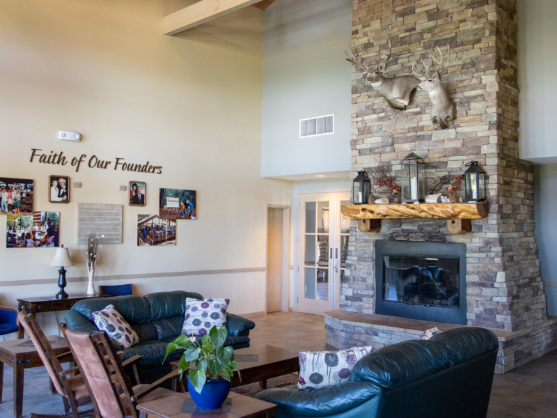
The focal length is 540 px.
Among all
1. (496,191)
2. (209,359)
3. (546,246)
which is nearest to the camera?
(209,359)

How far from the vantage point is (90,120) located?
751 centimetres

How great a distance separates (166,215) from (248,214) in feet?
5.63

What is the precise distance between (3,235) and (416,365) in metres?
5.55

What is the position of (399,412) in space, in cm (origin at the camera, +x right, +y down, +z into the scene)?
(67, 112, 296)

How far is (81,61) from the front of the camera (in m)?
7.43

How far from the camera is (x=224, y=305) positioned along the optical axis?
20.2ft

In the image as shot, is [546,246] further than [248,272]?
No

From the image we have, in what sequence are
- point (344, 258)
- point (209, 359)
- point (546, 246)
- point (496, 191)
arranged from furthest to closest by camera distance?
point (344, 258)
point (546, 246)
point (496, 191)
point (209, 359)

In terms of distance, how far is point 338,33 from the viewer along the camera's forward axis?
8859 mm

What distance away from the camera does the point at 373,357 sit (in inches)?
118

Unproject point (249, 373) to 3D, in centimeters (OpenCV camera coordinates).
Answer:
(-24, 137, 449)

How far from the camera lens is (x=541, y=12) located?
6.85m

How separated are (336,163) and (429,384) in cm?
578

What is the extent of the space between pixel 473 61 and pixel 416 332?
3.32 meters

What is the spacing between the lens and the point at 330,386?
10.5 ft

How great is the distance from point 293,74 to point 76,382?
21.5ft

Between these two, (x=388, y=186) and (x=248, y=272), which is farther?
(x=248, y=272)

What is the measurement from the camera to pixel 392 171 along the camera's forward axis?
7.13 meters

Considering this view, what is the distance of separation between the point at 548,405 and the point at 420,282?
2.29 m

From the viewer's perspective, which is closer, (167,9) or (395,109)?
(395,109)

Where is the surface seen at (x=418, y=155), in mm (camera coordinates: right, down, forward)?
(1814, -698, 6938)

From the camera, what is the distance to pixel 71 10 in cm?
732
